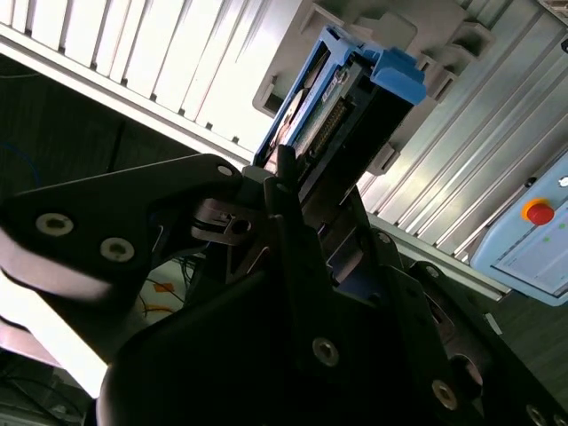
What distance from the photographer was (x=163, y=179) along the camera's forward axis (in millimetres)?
97

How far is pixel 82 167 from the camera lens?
1.421m

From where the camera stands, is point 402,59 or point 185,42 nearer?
point 402,59

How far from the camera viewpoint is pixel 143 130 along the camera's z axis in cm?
132.2

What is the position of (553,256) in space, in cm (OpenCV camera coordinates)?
(41.6, 7.0, 53.5)

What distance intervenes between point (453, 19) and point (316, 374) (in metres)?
0.454

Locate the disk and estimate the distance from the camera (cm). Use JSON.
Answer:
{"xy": [355, 98], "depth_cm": 12.9}

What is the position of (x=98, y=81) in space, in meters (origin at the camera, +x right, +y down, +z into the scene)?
(-0.239, -0.168, 0.449)

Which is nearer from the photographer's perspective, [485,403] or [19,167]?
[485,403]

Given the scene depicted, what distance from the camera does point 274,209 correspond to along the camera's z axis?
0.105m

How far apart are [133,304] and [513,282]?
640 mm

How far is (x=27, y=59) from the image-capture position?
1.432 feet

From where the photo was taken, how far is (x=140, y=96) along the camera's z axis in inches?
18.04

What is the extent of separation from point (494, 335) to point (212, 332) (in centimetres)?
8.5

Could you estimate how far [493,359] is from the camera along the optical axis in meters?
0.095

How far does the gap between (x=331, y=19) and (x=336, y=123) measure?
0.289m

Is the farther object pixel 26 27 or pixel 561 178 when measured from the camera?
pixel 561 178

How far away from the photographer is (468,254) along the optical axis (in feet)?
1.852
